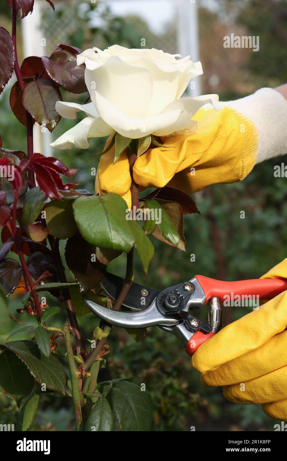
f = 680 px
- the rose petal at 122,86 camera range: 0.44 m
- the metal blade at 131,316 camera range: 0.49 m
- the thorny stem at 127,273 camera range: 0.48 m
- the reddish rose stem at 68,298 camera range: 0.52 m
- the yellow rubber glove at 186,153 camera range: 0.52 m
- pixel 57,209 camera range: 0.46 m
